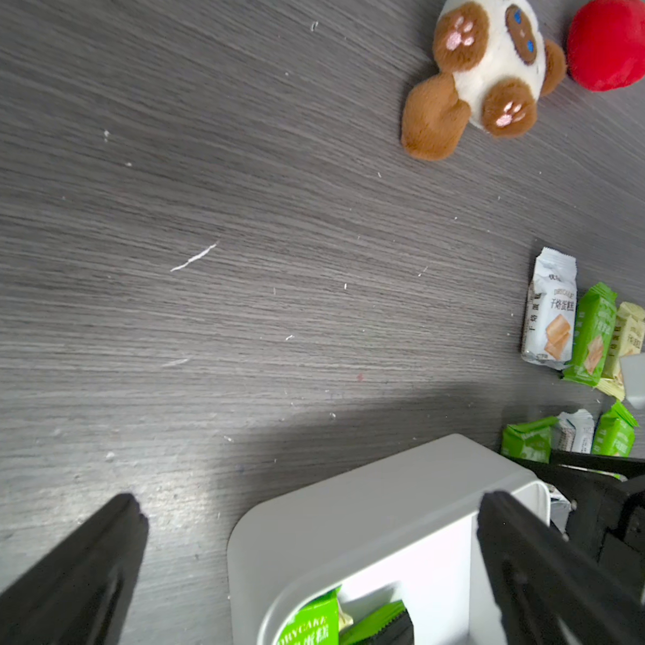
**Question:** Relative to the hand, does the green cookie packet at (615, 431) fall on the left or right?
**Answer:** Right

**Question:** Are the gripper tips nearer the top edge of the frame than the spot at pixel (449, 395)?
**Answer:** No

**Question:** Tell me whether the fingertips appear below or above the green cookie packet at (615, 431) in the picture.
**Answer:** Below

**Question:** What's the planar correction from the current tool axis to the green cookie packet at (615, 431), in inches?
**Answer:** 11.8 inches to the right, 6.3 inches down

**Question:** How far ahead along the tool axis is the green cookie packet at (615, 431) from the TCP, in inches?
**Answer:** 7.7 inches

